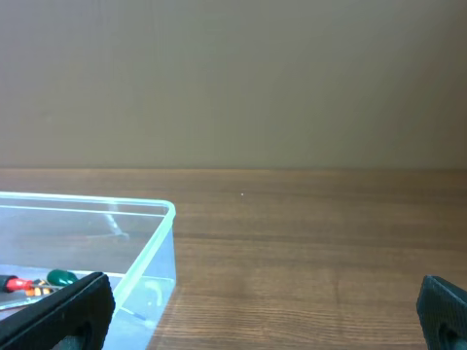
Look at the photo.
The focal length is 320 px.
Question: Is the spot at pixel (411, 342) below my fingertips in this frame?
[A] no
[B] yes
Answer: B

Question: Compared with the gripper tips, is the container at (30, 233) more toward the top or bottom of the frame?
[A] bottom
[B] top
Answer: B

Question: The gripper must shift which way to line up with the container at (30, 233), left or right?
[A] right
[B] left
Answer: B

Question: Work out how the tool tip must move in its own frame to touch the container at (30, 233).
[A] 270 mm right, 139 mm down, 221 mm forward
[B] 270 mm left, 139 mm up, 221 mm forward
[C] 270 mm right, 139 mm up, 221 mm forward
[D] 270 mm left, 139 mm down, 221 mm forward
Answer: D

